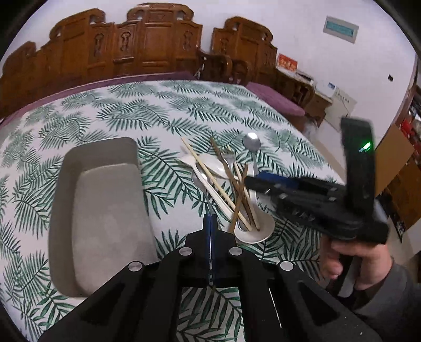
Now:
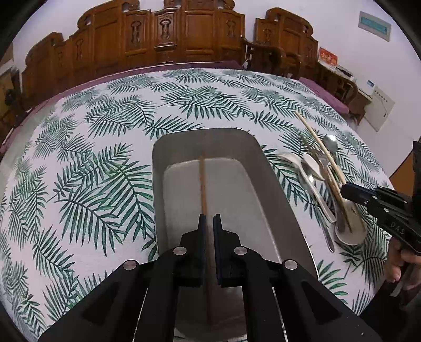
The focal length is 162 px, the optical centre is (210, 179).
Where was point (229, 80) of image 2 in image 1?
[163, 91]
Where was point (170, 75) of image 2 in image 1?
[113, 90]
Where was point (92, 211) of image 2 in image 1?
[33, 207]
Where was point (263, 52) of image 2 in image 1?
[212, 61]
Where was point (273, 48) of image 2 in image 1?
[220, 56]
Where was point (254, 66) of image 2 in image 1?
[204, 76]
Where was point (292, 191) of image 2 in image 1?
[182, 190]
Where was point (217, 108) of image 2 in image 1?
[136, 119]
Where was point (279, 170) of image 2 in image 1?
[174, 171]
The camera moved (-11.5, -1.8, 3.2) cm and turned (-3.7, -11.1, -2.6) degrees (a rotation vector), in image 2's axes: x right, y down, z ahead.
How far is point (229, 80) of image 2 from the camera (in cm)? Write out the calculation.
In image 1: (163, 91)
Lens distortion: too large to triangulate
Depth ≈ 45.4 cm
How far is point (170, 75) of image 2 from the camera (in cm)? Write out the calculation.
In image 1: (113, 90)
Lens distortion: too large to triangulate
Depth ≈ 45.6 cm
